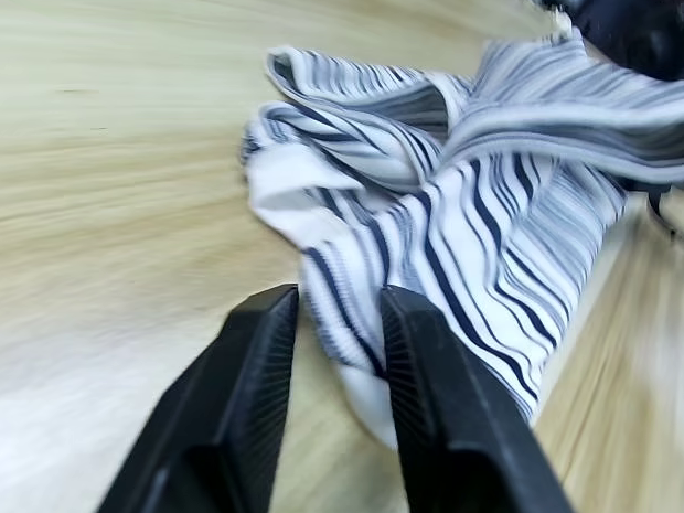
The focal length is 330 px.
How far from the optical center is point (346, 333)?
93 millimetres

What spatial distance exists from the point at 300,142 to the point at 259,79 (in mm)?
62

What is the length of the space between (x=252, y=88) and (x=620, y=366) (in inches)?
9.30

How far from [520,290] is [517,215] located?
0.033 metres

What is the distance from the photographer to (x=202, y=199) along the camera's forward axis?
131mm

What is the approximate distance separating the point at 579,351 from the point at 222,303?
166mm

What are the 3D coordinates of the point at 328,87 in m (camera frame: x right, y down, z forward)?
(-0.007, -0.093, 0.192)

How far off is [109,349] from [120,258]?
29 mm

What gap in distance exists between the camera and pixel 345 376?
0.306ft

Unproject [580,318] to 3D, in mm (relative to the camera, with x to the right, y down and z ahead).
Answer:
(128, 33, 175)

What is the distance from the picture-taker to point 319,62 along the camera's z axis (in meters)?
0.199

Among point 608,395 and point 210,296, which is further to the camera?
point 608,395

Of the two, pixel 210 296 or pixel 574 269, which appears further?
pixel 574 269

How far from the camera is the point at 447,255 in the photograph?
4.76 inches

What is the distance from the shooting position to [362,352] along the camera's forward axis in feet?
0.304

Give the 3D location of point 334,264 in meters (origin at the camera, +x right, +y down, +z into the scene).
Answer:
(-0.002, 0.002, 0.098)

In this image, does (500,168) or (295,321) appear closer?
(295,321)

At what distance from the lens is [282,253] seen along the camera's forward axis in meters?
0.127

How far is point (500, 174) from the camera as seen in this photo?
144mm

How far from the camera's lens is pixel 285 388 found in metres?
0.080

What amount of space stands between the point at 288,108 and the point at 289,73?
4.7 centimetres
